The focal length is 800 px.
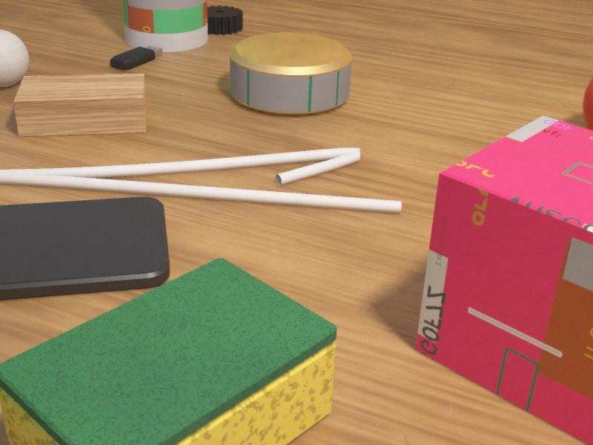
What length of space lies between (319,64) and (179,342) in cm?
30.5

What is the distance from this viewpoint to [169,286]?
0.955ft

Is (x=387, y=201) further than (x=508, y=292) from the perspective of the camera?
Yes

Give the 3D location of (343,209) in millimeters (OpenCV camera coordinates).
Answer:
(25, -7, 429)

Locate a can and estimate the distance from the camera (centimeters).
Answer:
[290,74], 51.9 centimeters

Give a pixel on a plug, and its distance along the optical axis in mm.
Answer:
(135, 57), 609 mm

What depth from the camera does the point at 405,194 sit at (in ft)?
1.46

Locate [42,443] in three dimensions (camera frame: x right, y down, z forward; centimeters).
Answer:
(-7.6, 6.7, 24.0)

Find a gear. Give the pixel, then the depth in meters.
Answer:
[224,20], 0.686 meters

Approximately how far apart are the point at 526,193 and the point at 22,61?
0.40 metres

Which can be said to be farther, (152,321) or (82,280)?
(82,280)

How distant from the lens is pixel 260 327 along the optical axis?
272 millimetres

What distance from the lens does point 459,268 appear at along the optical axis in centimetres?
29.6

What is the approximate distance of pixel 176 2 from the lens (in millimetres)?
631

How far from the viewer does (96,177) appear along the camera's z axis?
44.9 cm

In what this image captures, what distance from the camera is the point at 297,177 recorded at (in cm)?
45.3

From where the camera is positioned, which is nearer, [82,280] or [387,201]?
[82,280]

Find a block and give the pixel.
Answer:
(81, 105)

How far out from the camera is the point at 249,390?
24.9 centimetres

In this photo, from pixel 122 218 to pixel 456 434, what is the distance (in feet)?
0.65
